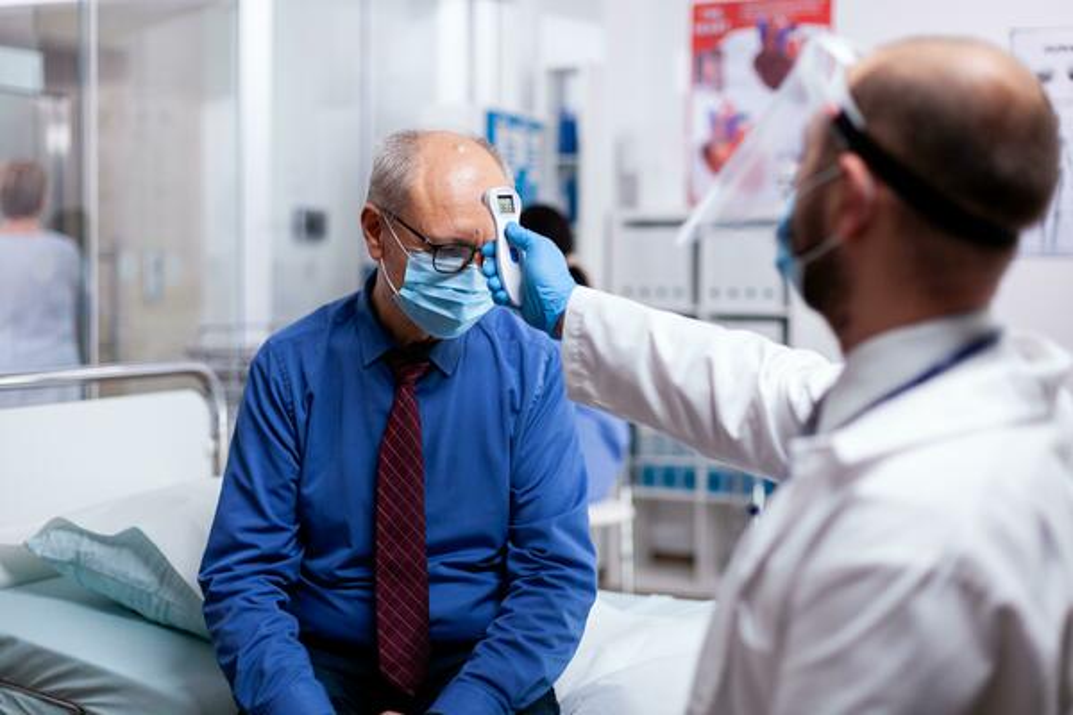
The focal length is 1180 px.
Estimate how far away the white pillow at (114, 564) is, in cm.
199.6
